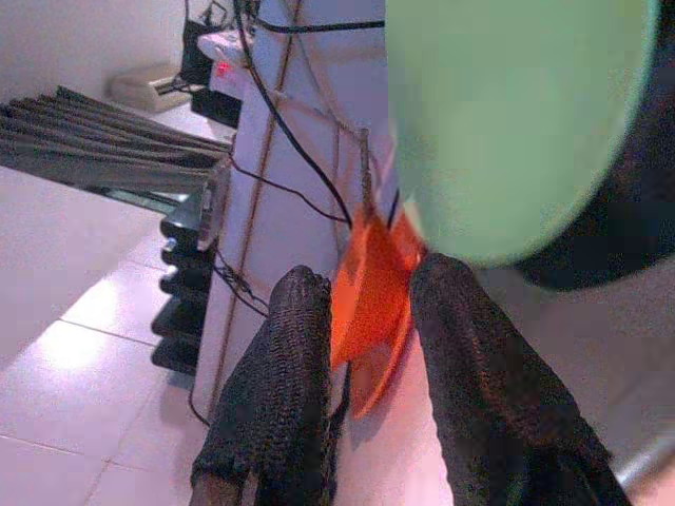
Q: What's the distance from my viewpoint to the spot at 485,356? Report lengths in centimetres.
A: 6.6 cm
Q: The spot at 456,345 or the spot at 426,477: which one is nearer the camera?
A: The spot at 456,345
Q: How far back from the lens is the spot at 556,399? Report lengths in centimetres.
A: 6.1 cm
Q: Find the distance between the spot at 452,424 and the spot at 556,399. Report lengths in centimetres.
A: 1.7 cm
